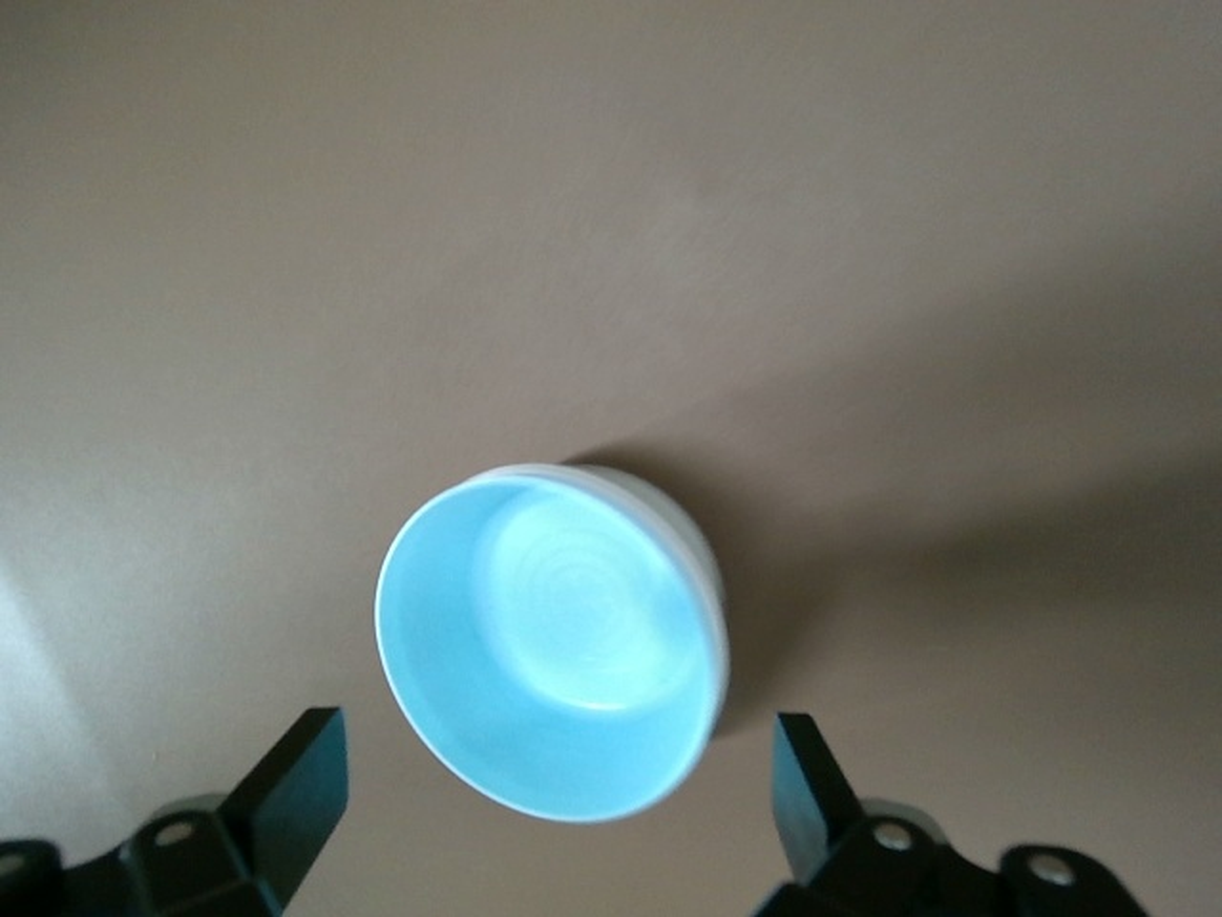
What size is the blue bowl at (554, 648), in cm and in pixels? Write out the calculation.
Physical size ≈ 11.6 cm
Opposite edges: (471, 478), (637, 810)
Size in pixels = √((637 − 471)² + (810 − 478)²) = 371 px
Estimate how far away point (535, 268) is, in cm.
27.2
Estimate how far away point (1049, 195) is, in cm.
21.0
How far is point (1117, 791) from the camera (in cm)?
23.9
